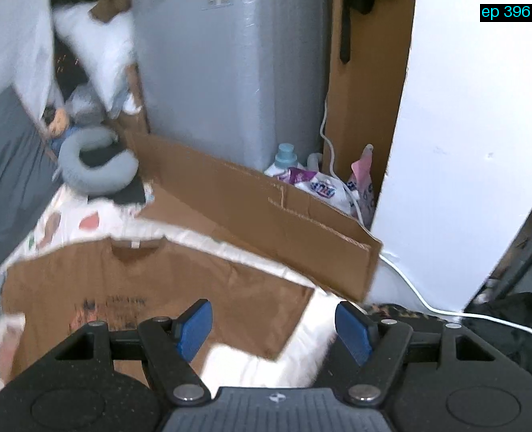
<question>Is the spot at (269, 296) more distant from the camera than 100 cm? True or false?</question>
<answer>false</answer>
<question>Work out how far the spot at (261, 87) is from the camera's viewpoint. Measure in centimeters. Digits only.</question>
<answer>62.8</answer>
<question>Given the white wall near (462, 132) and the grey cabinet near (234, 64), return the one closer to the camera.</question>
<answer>white wall</answer>
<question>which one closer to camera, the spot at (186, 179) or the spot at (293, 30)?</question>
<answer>spot at (293, 30)</answer>
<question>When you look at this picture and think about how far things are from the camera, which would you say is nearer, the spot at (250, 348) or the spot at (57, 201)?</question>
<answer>spot at (250, 348)</answer>
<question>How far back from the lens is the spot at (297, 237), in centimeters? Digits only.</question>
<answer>62.4</answer>
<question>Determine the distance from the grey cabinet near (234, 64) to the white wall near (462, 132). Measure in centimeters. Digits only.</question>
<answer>47.3</answer>
